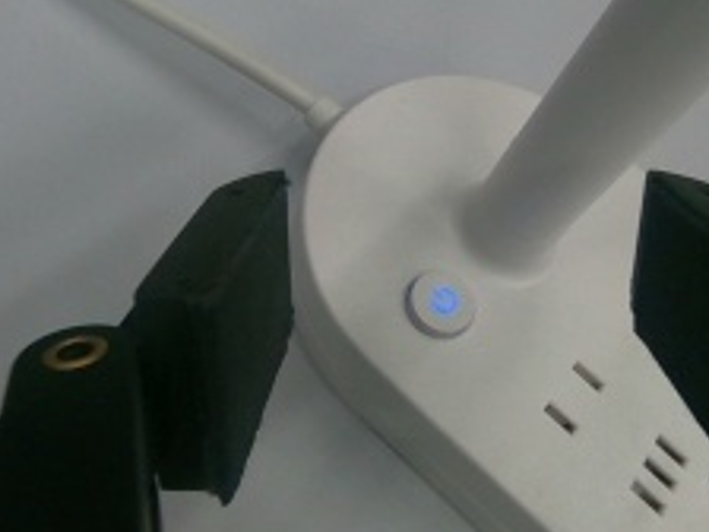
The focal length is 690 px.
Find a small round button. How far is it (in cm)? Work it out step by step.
Location: (441, 302)
Endpoints: (406, 305), (473, 305)
Apparent size = 473 − 406 = 67 px
Real size ≈ 1.5 cm
Distance = focal length × real size ÷ apparent size = 690 × 1.5 ÷ 67 = 15.4 cm
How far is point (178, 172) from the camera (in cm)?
19.1
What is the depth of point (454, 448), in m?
0.14
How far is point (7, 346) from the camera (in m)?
0.16
